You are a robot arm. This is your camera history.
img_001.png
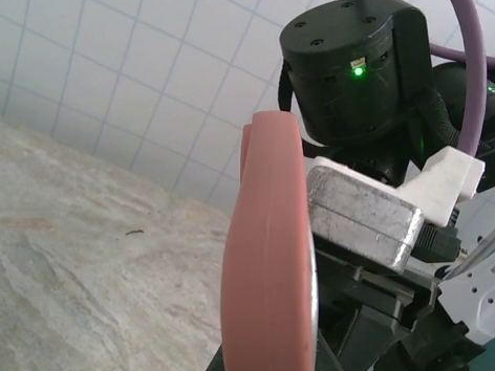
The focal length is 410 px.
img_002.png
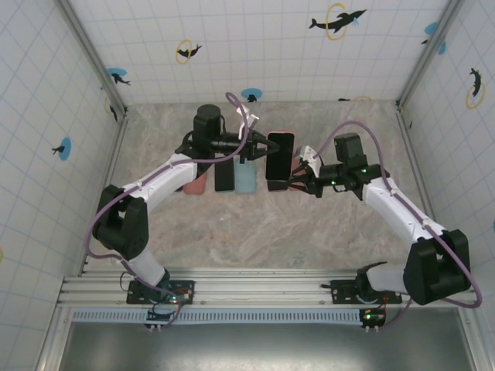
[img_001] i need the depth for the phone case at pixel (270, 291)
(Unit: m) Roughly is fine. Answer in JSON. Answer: {"result_m": 0.05}
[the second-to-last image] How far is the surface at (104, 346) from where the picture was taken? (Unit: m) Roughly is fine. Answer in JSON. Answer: {"result_m": 0.39}
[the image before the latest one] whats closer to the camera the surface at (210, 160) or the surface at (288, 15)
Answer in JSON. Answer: {"result": "surface at (288, 15)"}
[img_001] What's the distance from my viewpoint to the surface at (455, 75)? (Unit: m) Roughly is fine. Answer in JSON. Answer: {"result_m": 0.26}
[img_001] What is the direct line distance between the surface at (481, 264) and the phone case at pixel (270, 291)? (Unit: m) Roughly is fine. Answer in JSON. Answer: {"result_m": 0.44}
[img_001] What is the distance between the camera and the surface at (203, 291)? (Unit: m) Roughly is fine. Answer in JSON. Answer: {"result_m": 0.51}
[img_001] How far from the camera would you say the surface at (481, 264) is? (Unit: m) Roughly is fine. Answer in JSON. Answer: {"result_m": 0.42}
